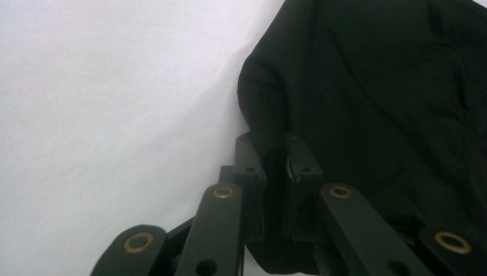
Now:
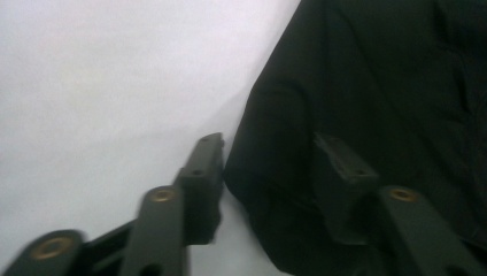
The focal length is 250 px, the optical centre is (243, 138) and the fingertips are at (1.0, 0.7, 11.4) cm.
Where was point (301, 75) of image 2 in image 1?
[285, 68]
